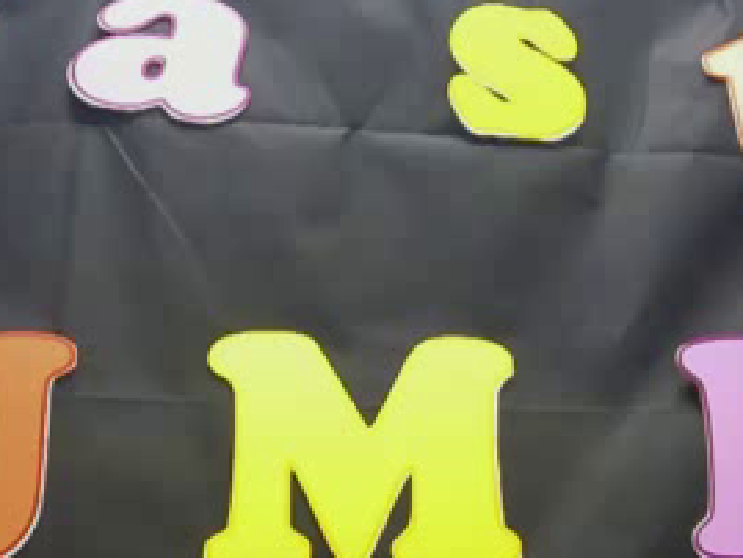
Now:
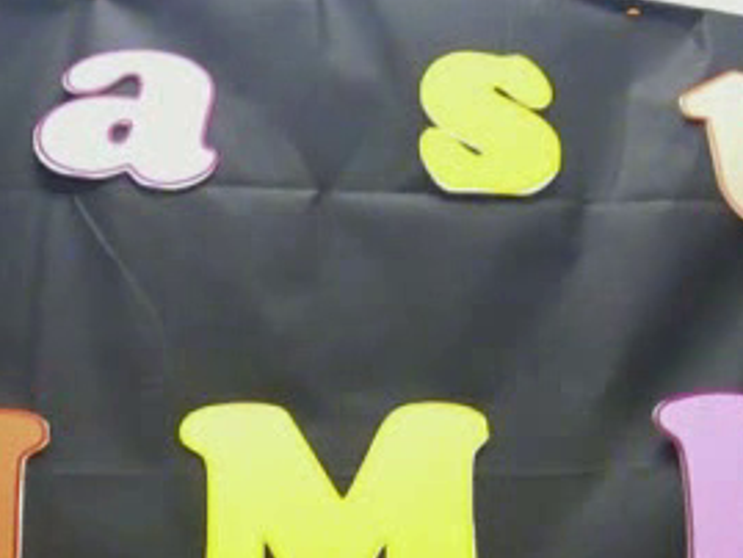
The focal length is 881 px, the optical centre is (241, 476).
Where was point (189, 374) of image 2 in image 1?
[218, 303]
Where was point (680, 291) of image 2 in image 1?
[702, 240]
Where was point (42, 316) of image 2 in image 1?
[72, 244]
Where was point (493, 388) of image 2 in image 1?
[517, 325]
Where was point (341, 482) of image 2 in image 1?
[367, 412]
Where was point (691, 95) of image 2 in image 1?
[713, 55]
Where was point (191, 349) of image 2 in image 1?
[221, 279]
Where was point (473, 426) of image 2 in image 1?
[498, 362]
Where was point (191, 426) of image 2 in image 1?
[220, 354]
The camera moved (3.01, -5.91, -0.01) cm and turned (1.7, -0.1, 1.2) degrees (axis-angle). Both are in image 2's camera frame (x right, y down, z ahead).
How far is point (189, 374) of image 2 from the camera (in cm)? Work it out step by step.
Same point in image 1: (218, 303)
Lens distortion: too large to triangulate
Estimated depth ≈ 93.7 cm
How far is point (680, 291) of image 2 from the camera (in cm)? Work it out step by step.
Same point in image 1: (702, 240)
Lens distortion: too large to triangulate
Estimated depth ≈ 95.7 cm
